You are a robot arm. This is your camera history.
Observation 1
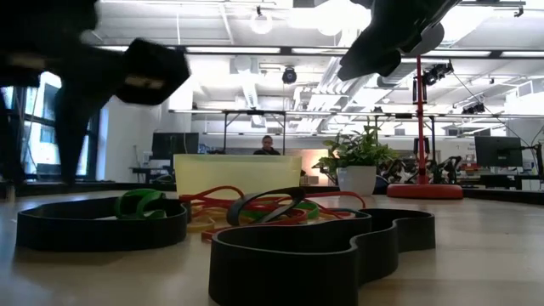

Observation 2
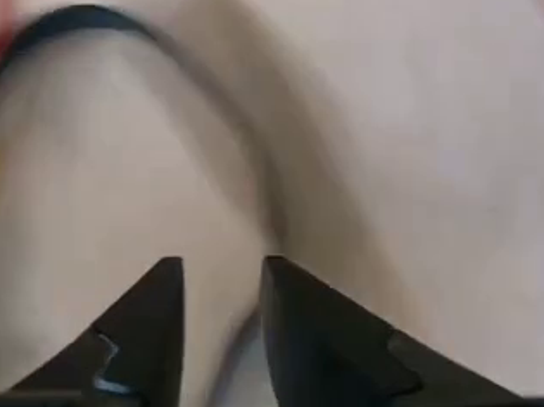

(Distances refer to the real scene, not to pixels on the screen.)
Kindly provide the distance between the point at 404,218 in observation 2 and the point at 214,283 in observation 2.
It's about 4.6 centimeters.
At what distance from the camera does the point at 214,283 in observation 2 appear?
Roughly 13.3 centimeters from the viewpoint.
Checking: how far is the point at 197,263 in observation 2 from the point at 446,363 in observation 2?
Roughly 7.3 centimeters in a straight line.
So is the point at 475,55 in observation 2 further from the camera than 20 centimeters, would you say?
Nope.
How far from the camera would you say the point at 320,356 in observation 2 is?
I'd estimate 7.6 centimeters.
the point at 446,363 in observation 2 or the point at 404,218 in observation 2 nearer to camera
That would be the point at 446,363 in observation 2.
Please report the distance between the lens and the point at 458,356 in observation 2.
Somewhere near 13.6 centimeters.
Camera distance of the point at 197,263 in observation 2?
About 13.2 centimeters.
